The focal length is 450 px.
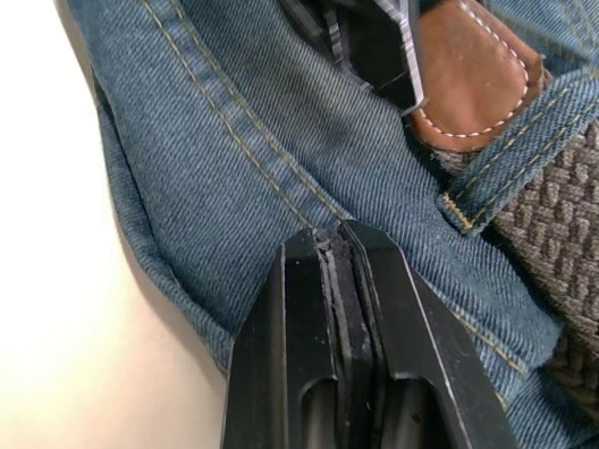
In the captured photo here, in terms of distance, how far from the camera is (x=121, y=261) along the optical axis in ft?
0.38

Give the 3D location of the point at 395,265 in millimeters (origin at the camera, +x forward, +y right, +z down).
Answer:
(74, 16, 7)

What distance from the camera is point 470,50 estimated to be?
0.342 feet

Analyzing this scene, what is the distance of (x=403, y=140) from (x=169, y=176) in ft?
0.19

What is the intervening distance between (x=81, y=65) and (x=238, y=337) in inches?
4.33

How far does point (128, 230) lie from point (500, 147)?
9.2 centimetres

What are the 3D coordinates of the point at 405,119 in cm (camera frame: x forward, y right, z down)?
(11.3, 2.7, -2.7)

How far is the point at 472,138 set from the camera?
0.11 meters

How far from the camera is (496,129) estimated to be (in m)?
0.10

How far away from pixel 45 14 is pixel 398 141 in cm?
12.0

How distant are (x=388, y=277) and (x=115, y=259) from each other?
0.254ft

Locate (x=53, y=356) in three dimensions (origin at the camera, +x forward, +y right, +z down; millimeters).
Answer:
(111, -62, 34)

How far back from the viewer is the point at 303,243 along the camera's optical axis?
8.5 cm

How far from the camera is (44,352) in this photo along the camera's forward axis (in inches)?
4.39

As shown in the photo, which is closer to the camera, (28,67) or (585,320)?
(585,320)

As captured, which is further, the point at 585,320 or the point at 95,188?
the point at 95,188

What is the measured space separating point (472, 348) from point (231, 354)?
1.38 inches

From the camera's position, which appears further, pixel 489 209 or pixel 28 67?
pixel 28 67

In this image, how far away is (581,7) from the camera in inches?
5.61

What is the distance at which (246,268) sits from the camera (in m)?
0.10

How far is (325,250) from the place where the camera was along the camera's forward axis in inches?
3.26
